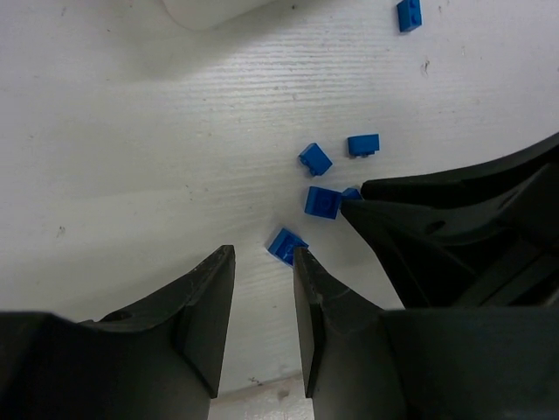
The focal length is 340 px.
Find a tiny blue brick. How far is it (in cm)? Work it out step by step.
Location: (313, 157)
Edges: (305, 149), (324, 171)
Size in the image = √((324 - 305)² + (171 - 149)²) = 29 px
Real size ≈ 1.6 cm
Depth = focal length × real size / size in the image = 340 × 1.6 / 29 = 18.8 cm
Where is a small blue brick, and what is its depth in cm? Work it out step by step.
Location: (282, 248)
Edges: (279, 259), (296, 235)
Size in the image = √((296 - 279)² + (259 - 235)²) = 29 px
Real size ≈ 1.6 cm
Depth = focal length × real size / size in the image = 340 × 1.6 / 29 = 18.8 cm
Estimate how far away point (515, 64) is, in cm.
22.4
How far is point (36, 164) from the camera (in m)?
0.156
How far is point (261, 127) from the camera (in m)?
0.183
